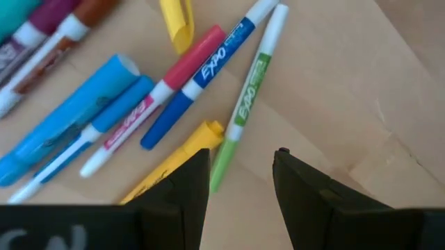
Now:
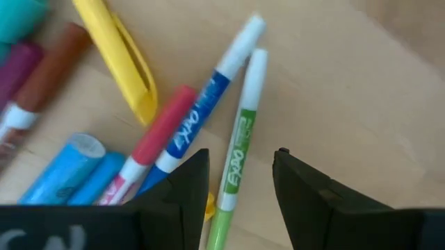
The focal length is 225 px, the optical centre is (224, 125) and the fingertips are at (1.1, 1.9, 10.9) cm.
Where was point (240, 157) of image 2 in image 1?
[252, 94]
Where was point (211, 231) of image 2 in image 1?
[216, 159]
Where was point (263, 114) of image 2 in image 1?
[276, 61]
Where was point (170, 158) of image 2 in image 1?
[195, 86]
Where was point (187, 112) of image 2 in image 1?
[216, 48]
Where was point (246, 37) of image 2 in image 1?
out of view
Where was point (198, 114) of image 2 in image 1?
[225, 51]
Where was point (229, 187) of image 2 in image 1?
[239, 120]
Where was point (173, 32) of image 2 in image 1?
out of view
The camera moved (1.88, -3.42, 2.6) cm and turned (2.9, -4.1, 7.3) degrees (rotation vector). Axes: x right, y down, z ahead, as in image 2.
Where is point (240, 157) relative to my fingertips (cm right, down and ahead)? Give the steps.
Same point in image 1: (252, 94)
Lens distortion: small
With the camera's turn undone = (252, 94) rotated by (-2.9, 4.1, -7.3) degrees = (265, 101)
Parallax in y = 101 - 157 = -56 px
Pixels from centre = 101 - 125 = -24 px
Depth = (focal length * move down - pixels from centre * move ahead) / parallax = (225 * (-3.42) - (-24) * 2.6) / (-56) = (-769.5 - (-62.4)) / (-56) = -707.1 / (-56) = 12.6 cm
Right of the camera = (x - centre x) * depth / focal length = (240 - 224) * 12.6 / 225 = 0.9 cm
Down from the camera = (y - centre y) * depth / focal length = (157 - 125) * 12.6 / 225 = 1.8 cm
Offset = (right, down, depth) - fingertips = (0.9, 1.8, 12.6) - (1.1, 1.9, 10.9) = (-0.2, -0.1, 1.7) cm
Between the fingers? no
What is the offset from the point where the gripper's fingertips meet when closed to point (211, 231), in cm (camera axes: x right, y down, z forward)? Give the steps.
Same point in image 1: (216, 159)
Lens distortion: small
With the camera's turn undone = (216, 159) rotated by (-2.9, 4.1, -7.3) degrees = (237, 170)
Parallax in y = 170 - 231 = -61 px
Pixels from centre = 170 - 125 = 45 px
Depth = (focal length * move down - pixels from centre * move ahead) / parallax = (225 * (-3.42) - 45 * 2.6) / (-61) = (-769.5 - 117) / (-61) = -886.5 / (-61) = 14.5 cm
Right of the camera = (x - centre x) * depth / focal length = (211 - 224) * 14.5 / 225 = -0.8 cm
Down from the camera = (y - centre y) * depth / focal length = (231 - 125) * 14.5 / 225 = 6.8 cm
Offset = (right, down, depth) - fingertips = (-0.8, 6.8, 14.5) - (1.1, 1.9, 10.9) = (-1.9, 4.9, 3.6) cm
Between the fingers? no
